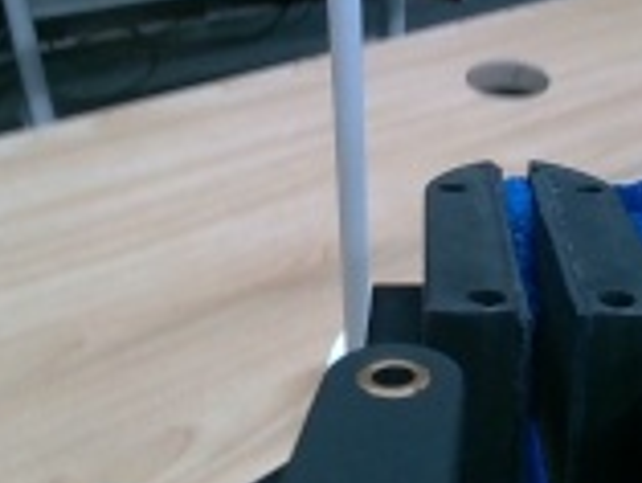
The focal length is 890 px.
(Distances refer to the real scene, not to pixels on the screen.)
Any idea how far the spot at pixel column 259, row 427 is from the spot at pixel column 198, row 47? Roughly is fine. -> Around 187 cm, point to point.
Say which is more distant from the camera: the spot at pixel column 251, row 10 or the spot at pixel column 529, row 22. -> Looks like the spot at pixel column 251, row 10.
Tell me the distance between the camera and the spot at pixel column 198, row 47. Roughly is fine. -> 208 cm, roughly.
